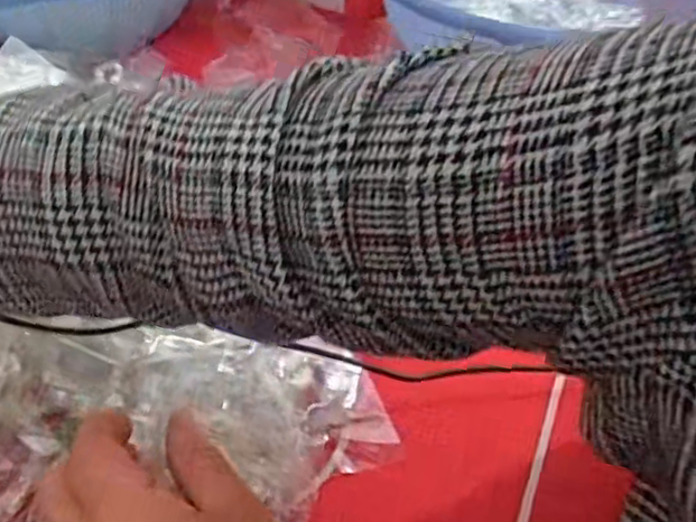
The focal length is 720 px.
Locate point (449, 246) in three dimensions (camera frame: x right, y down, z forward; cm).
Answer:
(2.7, -0.5, 20.6)

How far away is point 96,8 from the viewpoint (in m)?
0.528

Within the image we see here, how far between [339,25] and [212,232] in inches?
19.25

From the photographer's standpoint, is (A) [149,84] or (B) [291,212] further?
(A) [149,84]

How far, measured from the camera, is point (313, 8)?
0.690m

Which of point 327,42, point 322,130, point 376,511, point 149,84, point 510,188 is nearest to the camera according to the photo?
point 510,188

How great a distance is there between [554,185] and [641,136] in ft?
0.072

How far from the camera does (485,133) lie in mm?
199

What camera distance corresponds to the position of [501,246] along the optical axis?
200 millimetres

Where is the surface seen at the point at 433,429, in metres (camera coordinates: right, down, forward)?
(0.038, 0.080, 0.369)

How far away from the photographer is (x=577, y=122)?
18.9 cm

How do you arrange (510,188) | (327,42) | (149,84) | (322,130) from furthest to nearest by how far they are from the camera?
(327,42), (149,84), (322,130), (510,188)

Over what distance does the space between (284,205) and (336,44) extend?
47.0 centimetres

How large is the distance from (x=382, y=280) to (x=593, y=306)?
0.056 meters

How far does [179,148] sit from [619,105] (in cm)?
12.4

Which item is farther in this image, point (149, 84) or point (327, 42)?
point (327, 42)

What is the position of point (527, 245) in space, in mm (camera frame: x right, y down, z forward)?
(45, -5, 197)

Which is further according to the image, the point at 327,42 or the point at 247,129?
the point at 327,42

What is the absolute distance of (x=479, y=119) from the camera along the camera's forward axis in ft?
0.660

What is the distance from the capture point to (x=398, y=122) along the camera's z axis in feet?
0.693

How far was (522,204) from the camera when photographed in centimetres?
19.4

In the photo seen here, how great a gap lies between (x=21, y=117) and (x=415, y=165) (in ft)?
0.460

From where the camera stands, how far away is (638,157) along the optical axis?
0.595 feet
